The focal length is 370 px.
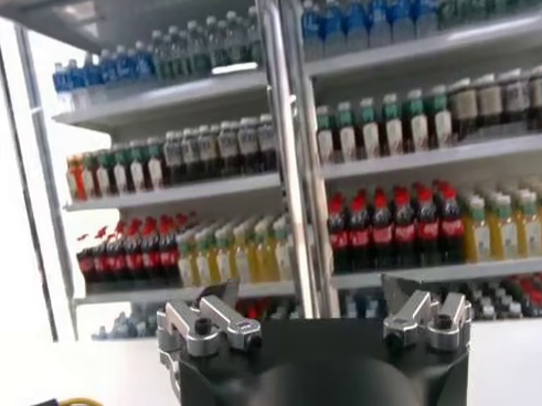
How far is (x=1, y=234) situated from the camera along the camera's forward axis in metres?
2.350

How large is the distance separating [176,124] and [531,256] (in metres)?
1.424

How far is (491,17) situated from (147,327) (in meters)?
1.565

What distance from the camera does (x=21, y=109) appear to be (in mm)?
2198

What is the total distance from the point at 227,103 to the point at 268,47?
1.425 ft

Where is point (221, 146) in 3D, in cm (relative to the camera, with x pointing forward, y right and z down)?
(127.7, -16.7, -19.4)

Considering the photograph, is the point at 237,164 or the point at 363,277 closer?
the point at 363,277

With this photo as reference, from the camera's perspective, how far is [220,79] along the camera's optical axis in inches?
48.91

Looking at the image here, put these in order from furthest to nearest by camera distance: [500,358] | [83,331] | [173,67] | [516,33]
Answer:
[83,331]
[173,67]
[516,33]
[500,358]

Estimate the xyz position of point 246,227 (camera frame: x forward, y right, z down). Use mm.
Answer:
(1287, -82, 87)

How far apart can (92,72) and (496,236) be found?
1.498 meters

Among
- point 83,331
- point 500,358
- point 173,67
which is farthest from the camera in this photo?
point 83,331

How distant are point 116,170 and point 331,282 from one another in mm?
880

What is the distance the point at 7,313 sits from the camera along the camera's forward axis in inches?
95.05

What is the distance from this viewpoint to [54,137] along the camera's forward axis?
2.179m

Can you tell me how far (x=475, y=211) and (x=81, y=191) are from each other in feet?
4.561

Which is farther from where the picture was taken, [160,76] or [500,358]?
[160,76]

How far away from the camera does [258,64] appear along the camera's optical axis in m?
1.260

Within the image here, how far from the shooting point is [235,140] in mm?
1266

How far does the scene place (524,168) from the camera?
1.290 metres

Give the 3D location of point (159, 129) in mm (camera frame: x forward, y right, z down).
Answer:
(1684, -493, -327)

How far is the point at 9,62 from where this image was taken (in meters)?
2.176

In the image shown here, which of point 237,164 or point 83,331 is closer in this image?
point 237,164
